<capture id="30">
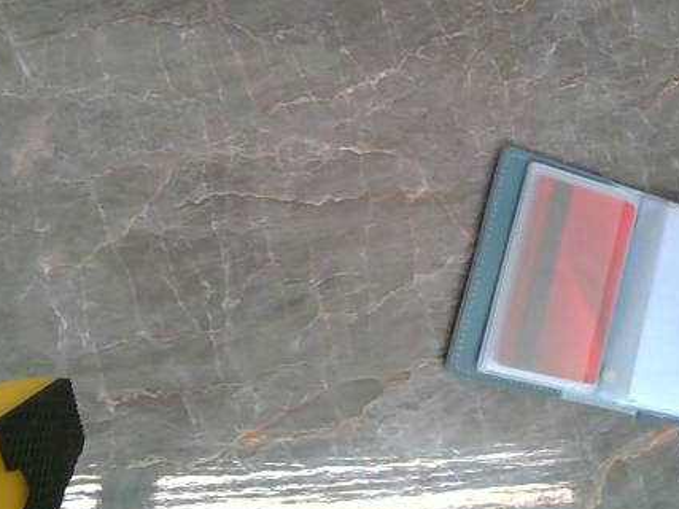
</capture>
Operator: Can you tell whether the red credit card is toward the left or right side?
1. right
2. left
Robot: 1
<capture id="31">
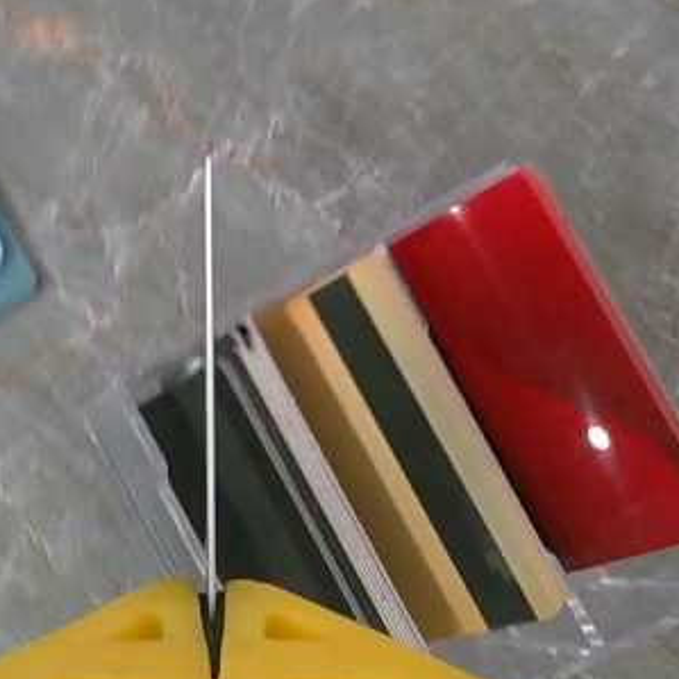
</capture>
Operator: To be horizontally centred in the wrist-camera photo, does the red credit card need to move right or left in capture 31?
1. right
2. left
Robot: 2
